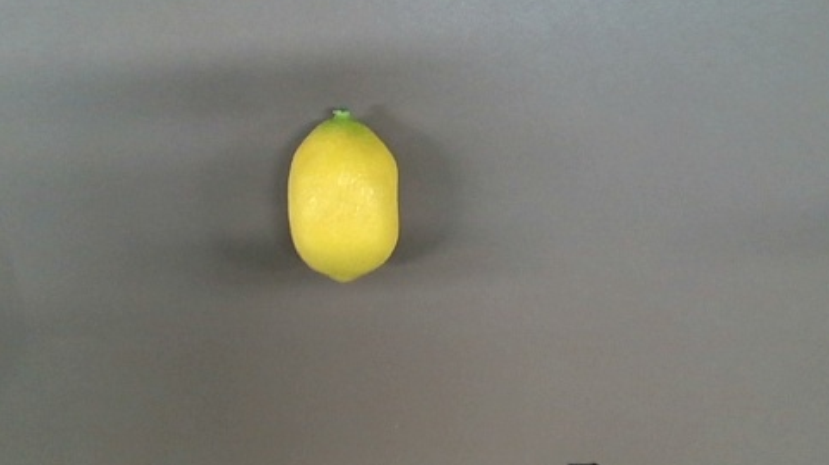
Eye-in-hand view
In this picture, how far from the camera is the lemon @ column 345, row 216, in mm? 341 millimetres
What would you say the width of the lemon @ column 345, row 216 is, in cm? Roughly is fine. 6 centimetres
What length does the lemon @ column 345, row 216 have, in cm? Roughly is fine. 9 centimetres
